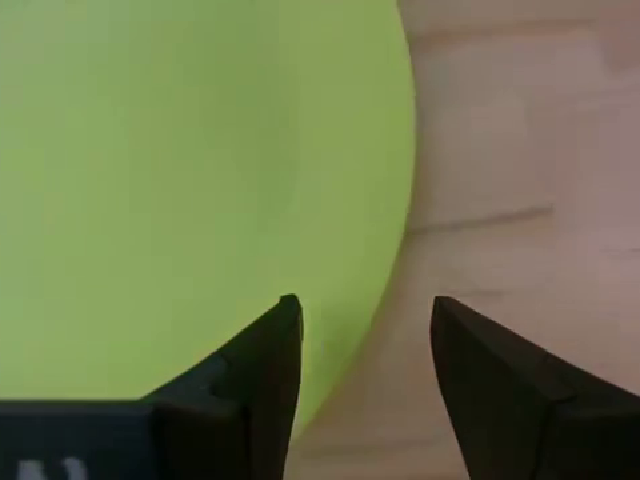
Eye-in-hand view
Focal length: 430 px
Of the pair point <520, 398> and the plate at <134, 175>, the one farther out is the plate at <134, 175>.
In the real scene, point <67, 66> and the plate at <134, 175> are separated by 0.059 m, point to point.
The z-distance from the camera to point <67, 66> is 0.177 m.
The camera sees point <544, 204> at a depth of 0.144 m.
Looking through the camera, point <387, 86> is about 0.141 m away.
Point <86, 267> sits 0.164 m from the camera.
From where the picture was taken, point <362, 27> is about 0.145 m away.
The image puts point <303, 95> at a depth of 0.150 m.
